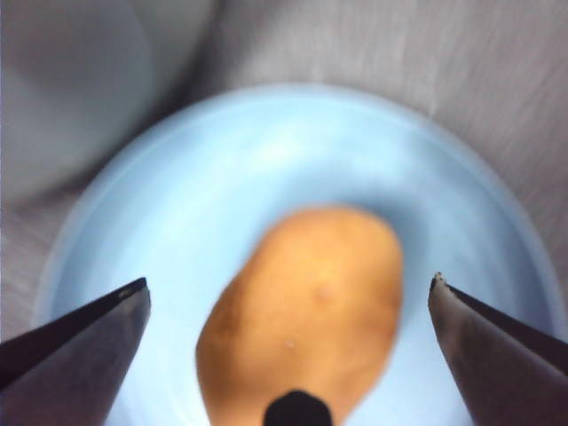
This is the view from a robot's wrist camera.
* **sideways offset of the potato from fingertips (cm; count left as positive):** -0.4
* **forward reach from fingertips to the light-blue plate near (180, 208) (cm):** 6.4
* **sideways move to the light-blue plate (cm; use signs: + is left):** +5.3
